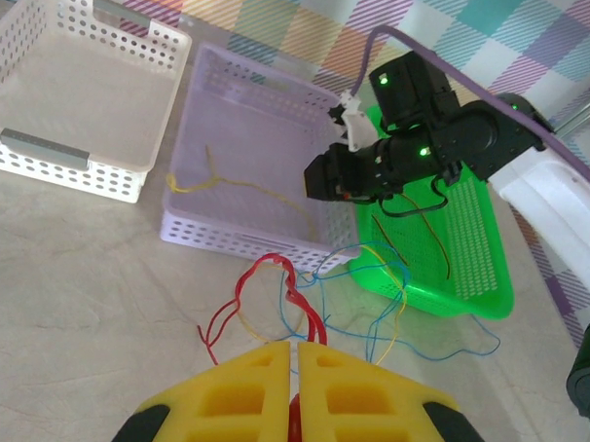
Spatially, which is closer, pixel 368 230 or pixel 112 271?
pixel 112 271

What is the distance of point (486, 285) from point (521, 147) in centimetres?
34.8

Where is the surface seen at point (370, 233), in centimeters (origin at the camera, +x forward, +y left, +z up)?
(52.1, -10.2, -1.6)

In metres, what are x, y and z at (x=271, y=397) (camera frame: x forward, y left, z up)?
(0.066, 0.004, -0.031)

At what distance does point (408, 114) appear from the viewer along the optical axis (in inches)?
14.85

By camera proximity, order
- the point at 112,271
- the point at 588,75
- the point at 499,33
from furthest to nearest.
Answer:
the point at 588,75 → the point at 499,33 → the point at 112,271

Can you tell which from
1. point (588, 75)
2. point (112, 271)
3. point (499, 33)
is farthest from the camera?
point (588, 75)

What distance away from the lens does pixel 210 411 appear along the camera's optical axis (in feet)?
0.228

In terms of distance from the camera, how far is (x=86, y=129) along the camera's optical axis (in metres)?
0.504

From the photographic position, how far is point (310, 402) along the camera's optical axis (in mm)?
65

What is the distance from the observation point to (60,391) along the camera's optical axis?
348 mm

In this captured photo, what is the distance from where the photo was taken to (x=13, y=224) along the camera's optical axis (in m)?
0.407

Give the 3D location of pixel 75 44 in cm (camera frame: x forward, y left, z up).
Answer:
(57.4, 33.6, 27.1)

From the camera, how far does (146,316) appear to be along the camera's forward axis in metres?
0.417

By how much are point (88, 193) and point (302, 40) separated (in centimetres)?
44.5

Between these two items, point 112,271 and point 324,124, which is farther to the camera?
point 324,124

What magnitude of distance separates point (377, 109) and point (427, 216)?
8.82 inches

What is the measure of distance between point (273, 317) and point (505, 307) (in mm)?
335

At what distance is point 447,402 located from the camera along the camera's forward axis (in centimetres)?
6.5

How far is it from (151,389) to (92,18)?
20.60 inches

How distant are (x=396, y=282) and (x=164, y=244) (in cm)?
29.3

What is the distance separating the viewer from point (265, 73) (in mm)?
635

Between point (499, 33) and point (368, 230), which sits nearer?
point (368, 230)
